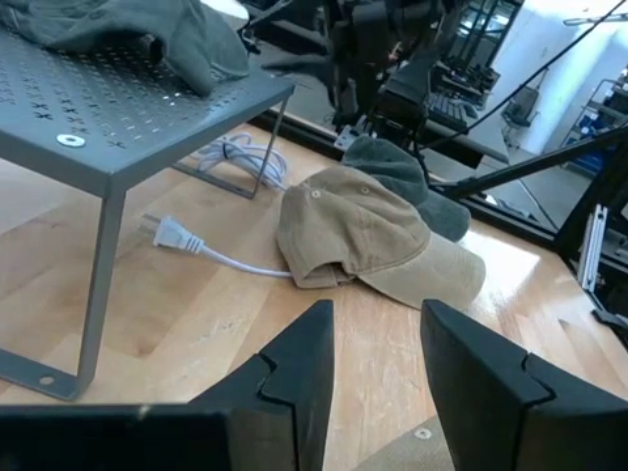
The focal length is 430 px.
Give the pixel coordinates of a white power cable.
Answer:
[199, 246]

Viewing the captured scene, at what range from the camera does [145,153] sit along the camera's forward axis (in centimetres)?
18.9

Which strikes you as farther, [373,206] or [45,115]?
[373,206]

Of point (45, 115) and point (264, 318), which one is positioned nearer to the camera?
point (45, 115)

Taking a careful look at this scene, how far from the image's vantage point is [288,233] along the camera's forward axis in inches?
14.94

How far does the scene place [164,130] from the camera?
0.216 m

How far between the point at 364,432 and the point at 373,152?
400 mm

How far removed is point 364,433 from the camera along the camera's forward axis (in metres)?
0.269

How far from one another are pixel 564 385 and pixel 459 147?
102.5cm

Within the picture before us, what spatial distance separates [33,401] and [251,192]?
12.62 inches

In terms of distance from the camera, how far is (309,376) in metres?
0.067

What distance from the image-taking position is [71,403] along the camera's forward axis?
0.226m

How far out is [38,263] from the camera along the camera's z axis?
301 mm

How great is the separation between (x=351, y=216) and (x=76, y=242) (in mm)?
222

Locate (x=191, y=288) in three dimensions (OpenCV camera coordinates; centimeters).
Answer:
(-9.4, 4.1, 33.2)

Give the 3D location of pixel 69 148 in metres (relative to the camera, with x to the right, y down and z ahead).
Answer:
(-0.093, -0.033, 0.167)

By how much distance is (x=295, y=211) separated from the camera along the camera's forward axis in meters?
0.381

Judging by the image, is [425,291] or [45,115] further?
[425,291]
